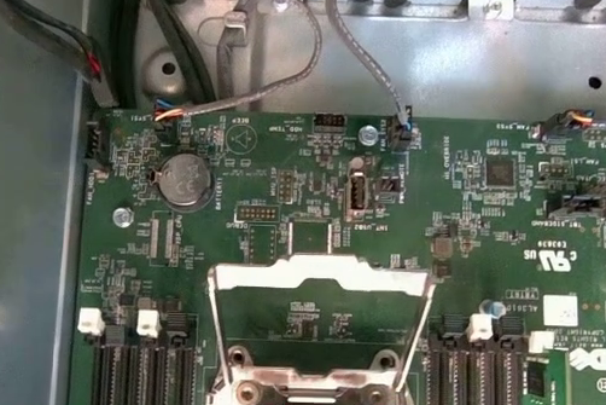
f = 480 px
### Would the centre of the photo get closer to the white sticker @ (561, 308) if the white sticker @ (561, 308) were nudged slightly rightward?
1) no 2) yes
1)

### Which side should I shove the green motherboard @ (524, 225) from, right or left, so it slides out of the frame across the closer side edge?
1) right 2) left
2)

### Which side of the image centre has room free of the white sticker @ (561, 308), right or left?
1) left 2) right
1)

